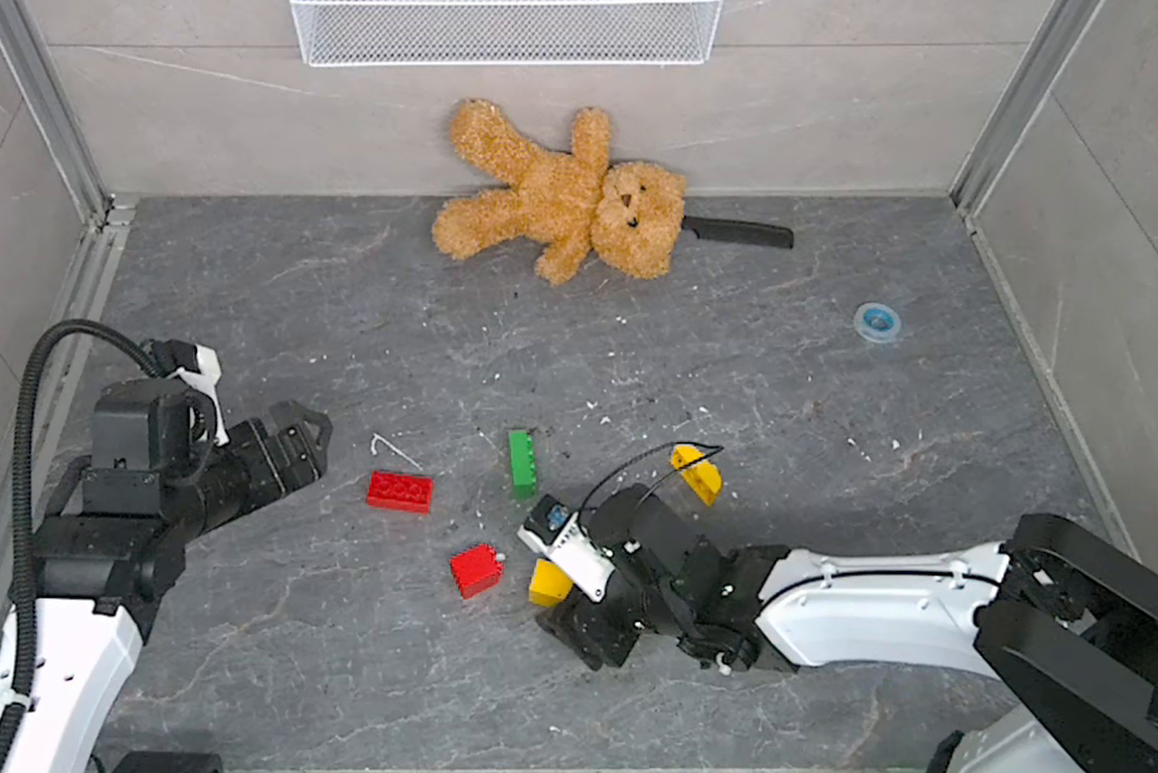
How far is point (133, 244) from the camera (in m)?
1.193
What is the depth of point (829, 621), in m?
0.585
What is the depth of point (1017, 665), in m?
0.454
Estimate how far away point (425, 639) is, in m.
0.868
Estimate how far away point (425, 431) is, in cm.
100.7
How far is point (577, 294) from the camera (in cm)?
113.3
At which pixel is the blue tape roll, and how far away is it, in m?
(877, 323), 1.103 m
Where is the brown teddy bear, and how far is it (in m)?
(577, 202), 1.134 m
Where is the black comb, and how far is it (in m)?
(746, 233), 1.196 m
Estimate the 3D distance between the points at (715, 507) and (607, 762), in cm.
27.4
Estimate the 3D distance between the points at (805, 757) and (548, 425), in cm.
39.6
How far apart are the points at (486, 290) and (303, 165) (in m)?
0.320
